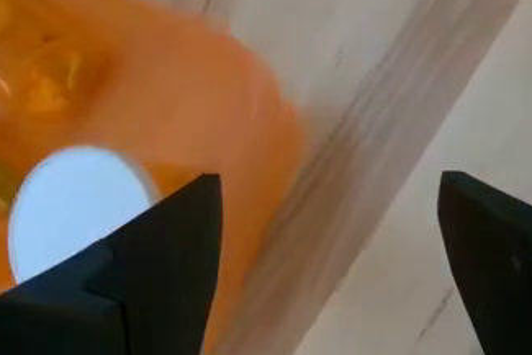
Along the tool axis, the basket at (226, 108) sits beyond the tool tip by 8.9 centimeters.
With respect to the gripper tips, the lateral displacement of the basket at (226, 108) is 3.3 centimeters left.
